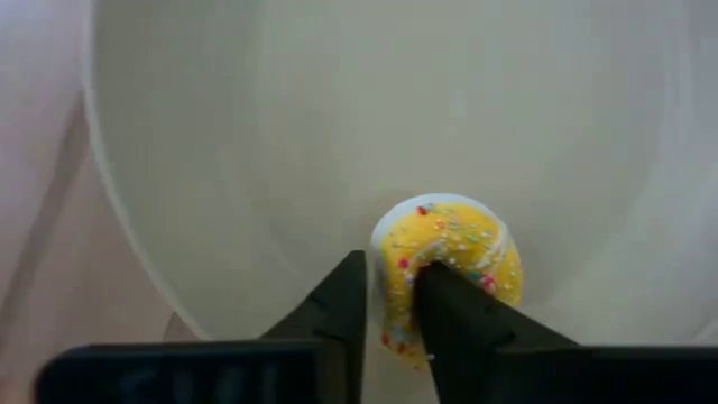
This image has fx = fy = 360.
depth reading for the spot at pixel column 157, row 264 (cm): 12
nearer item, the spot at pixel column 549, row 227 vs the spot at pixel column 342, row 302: spot at pixel column 342, row 302
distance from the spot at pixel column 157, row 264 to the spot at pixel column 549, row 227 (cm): 13
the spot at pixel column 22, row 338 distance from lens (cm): 12
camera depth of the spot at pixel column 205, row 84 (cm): 11
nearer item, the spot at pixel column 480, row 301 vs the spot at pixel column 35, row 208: spot at pixel column 480, row 301
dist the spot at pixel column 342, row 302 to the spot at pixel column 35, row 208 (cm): 11
